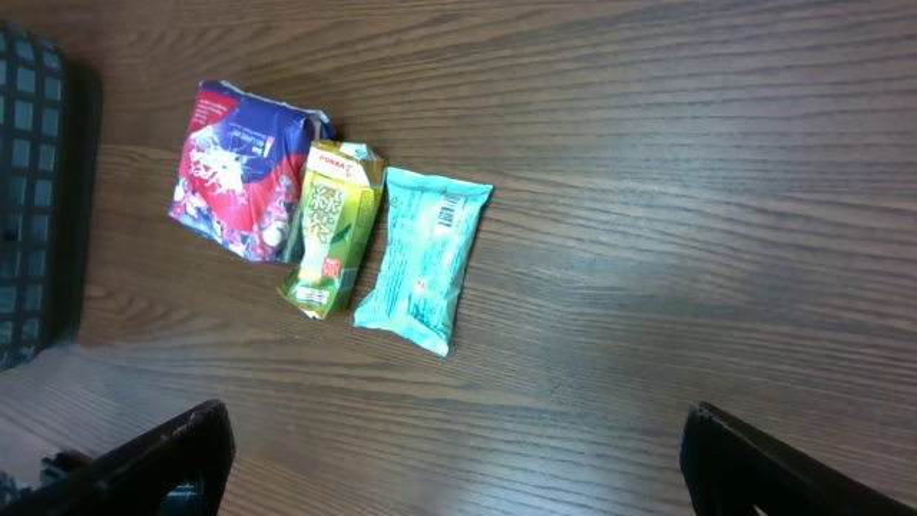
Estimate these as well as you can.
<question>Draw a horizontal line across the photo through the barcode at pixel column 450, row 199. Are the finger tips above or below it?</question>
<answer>below</answer>
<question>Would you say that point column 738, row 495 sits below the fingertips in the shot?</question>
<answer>yes</answer>
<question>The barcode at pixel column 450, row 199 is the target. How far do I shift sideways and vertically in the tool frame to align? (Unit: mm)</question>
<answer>4 left; 35 down</answer>
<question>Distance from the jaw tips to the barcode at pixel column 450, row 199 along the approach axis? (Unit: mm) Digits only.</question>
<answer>260</answer>
